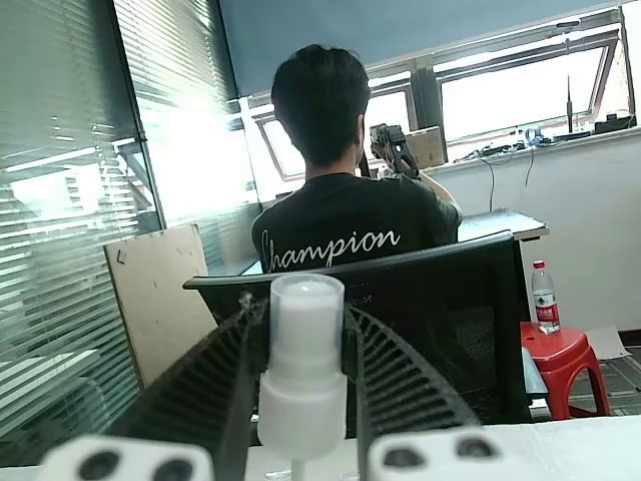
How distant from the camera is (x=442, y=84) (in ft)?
6.96

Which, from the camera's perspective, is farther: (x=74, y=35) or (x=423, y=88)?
(x=423, y=88)

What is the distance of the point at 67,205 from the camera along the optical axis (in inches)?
43.87

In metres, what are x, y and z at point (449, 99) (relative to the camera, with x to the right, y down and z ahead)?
(0.559, -0.664, 2.128)

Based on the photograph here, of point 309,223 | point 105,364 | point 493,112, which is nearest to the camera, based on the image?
point 309,223

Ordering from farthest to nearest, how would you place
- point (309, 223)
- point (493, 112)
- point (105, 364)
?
point (493, 112) → point (105, 364) → point (309, 223)

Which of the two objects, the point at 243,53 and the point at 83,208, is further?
the point at 243,53

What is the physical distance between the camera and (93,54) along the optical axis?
51.21 inches

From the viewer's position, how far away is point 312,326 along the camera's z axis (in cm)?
12.1

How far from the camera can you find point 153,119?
150.5cm

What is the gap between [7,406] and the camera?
0.89 meters

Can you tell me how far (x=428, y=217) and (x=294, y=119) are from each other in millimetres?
305

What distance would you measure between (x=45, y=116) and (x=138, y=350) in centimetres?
61.8

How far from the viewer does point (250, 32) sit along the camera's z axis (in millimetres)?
2158

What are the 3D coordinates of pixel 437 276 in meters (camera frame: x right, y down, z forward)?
(0.153, 0.050, 0.645)

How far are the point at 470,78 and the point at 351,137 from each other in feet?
4.85

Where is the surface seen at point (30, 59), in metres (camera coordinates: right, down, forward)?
(-0.722, -0.437, 1.086)

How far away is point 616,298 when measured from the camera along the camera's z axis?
2.02 metres

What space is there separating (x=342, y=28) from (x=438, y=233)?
5.162 feet

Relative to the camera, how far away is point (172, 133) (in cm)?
159.0

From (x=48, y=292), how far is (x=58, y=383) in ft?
0.67

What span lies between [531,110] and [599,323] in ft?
3.32
